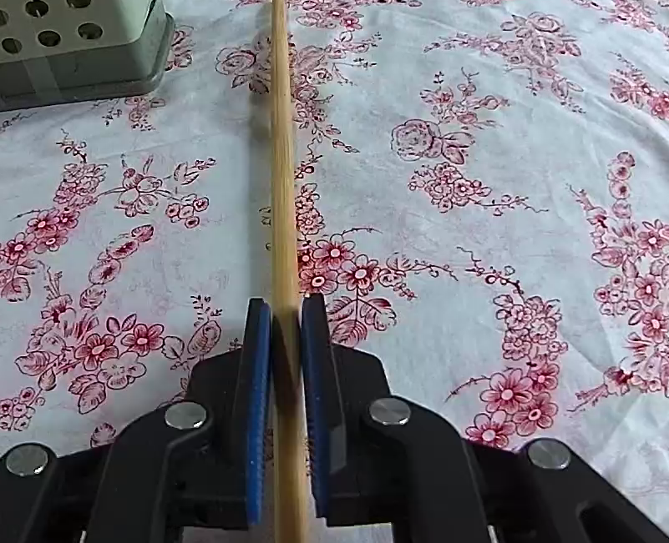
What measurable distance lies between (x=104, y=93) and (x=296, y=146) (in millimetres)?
80

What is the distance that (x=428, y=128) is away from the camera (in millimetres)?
166

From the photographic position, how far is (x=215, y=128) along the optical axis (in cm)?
16.6

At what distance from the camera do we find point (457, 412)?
0.384ft

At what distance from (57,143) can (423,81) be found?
13.7 centimetres

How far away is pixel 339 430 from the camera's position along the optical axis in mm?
81

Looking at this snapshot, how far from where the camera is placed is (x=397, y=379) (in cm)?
12.2

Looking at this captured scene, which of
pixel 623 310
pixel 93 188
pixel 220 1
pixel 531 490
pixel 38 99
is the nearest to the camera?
pixel 531 490

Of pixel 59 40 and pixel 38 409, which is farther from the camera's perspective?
pixel 59 40

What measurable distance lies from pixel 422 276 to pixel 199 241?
0.06 m

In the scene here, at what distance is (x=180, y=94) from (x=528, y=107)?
12.9 centimetres

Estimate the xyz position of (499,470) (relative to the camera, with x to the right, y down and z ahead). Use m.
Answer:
(0.027, 0.034, 0.078)

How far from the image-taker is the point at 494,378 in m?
0.12

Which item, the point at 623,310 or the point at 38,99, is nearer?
the point at 623,310

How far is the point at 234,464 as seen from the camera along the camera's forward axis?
0.248ft

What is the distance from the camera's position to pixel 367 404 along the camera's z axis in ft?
0.29

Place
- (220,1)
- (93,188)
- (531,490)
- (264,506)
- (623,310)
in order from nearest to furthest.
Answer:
(531,490) < (264,506) < (623,310) < (93,188) < (220,1)

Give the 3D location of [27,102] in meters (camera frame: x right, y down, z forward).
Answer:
(-0.123, -0.064, 0.171)

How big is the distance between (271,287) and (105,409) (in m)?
0.05

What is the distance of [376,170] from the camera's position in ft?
0.51

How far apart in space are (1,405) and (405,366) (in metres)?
0.10

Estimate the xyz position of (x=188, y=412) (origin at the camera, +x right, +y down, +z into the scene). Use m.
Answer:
(-0.024, 0.024, 0.081)
